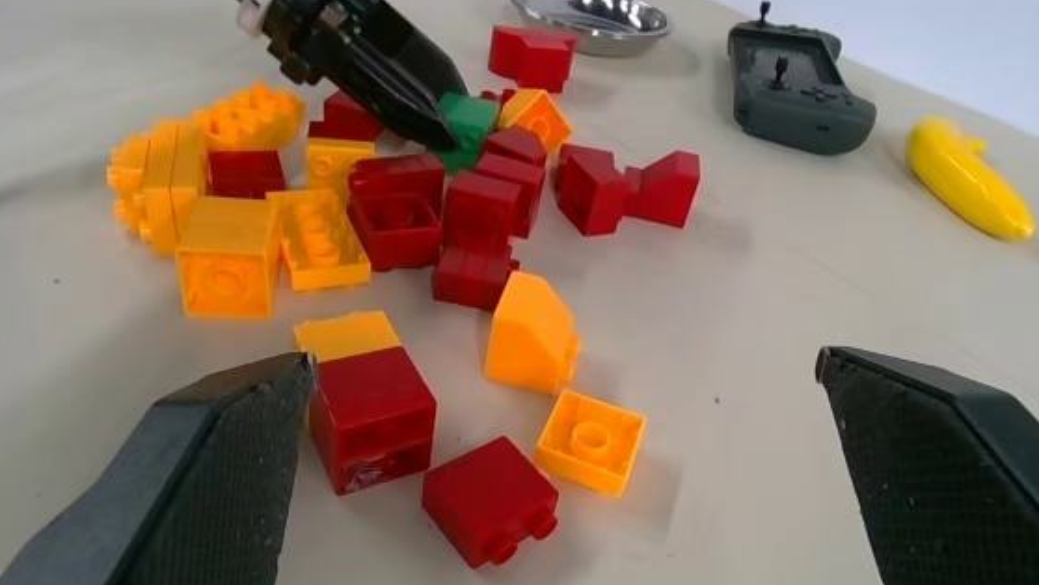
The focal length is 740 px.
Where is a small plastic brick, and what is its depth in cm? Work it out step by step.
Pixel: (486, 500)
Edge pixels: (448, 536), (534, 467)
Apparent size = √((534 − 448)² + (536 − 467)²) = 110 px
True size ≈ 3.3 cm
Depth = focal length × true size / apparent size = 740 × 3.3 / 110 = 22.2 cm
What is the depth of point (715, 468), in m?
0.26
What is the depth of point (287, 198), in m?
0.32
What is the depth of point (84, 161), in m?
0.34
